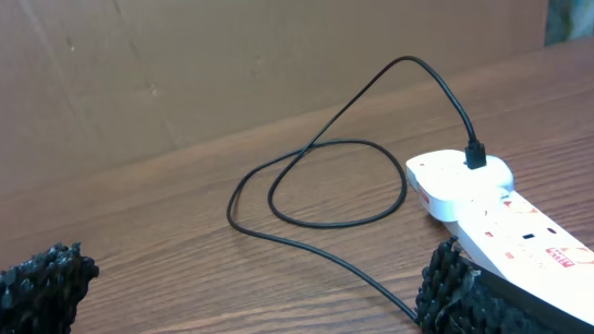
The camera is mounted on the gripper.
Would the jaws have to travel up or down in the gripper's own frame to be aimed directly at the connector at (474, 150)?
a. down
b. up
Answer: a.
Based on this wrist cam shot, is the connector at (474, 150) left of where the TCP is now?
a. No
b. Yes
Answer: a.
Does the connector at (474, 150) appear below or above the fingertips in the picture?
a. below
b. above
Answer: b.
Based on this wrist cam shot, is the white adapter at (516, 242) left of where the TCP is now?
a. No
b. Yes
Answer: a.
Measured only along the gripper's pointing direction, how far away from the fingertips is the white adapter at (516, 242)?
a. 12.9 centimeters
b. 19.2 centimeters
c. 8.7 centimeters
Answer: a.
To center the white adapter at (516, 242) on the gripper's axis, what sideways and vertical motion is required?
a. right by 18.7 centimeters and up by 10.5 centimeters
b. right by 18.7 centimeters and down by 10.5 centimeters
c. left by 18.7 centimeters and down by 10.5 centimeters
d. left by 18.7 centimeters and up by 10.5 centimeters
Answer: b.
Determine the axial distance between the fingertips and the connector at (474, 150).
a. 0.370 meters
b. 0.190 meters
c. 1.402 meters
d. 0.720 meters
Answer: b.
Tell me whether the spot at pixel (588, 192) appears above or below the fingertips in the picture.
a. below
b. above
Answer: b.
